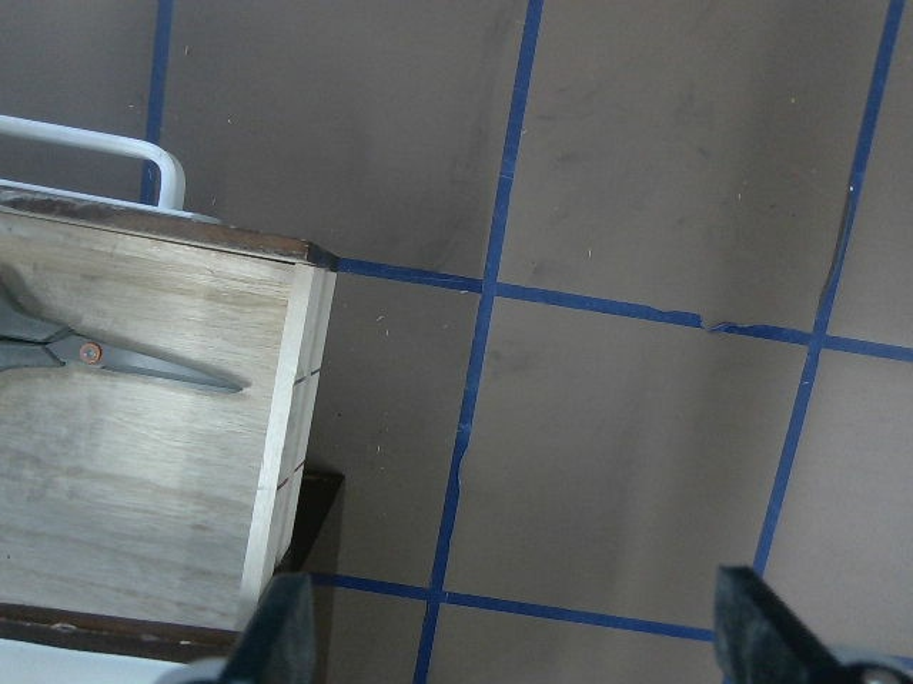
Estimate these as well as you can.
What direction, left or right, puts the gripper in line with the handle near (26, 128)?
left

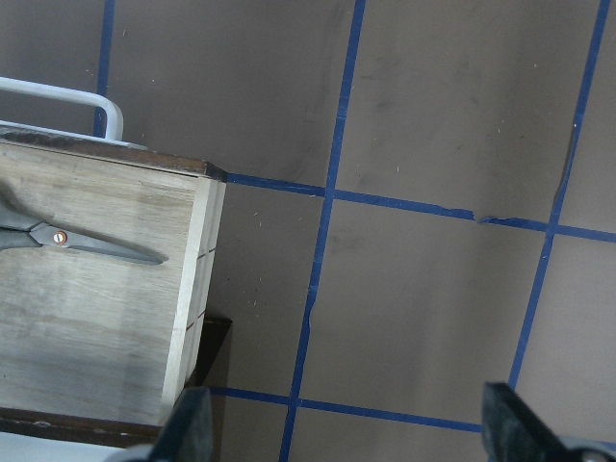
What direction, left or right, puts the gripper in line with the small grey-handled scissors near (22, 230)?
left

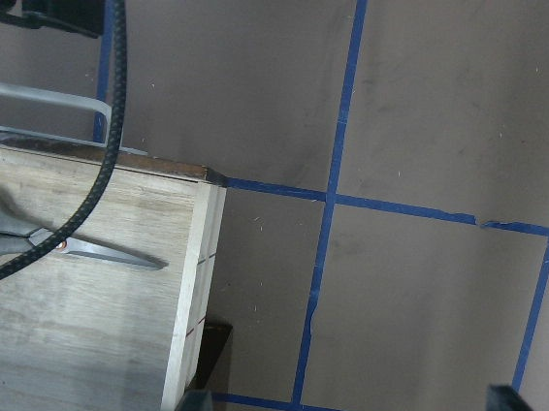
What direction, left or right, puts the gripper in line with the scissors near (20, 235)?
left

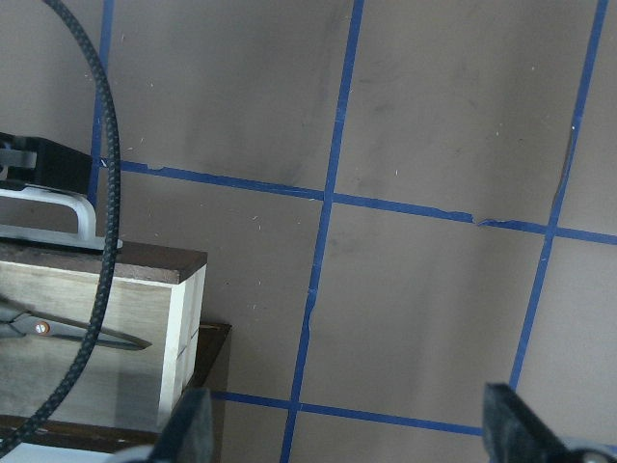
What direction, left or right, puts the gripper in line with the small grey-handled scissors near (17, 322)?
left

